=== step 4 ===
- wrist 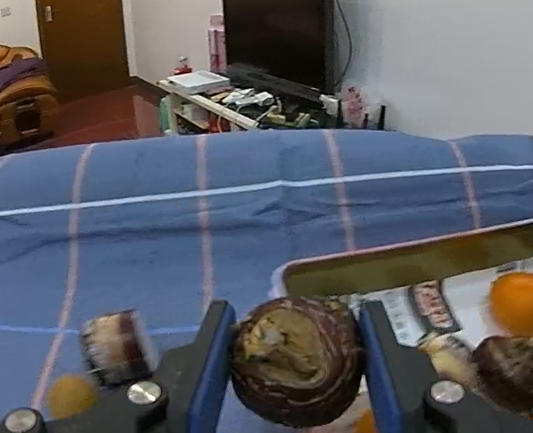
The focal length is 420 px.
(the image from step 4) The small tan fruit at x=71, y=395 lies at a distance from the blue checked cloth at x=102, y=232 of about 0.12 metres.
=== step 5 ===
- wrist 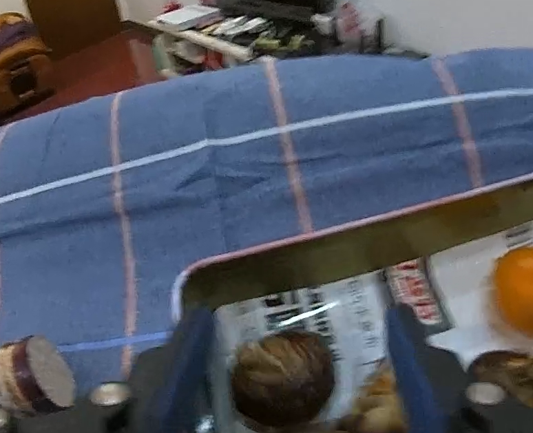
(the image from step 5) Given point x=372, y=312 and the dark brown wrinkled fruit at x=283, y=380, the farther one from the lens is point x=372, y=312.
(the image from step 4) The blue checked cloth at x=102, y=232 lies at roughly 0.26 metres from the camera.
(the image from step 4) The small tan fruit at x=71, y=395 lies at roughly 0.16 metres from the camera.
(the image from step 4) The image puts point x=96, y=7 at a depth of 3.60 metres.
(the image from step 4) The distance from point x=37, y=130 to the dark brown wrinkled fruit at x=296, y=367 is 3.29 metres.
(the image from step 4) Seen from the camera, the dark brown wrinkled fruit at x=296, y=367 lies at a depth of 0.10 metres.
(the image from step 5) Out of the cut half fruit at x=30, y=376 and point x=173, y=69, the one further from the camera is point x=173, y=69.
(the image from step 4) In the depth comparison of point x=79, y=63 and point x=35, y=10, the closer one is point x=35, y=10.
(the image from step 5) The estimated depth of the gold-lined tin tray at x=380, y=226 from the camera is 0.15 metres.
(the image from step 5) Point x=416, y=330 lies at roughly 0.10 metres from the camera.
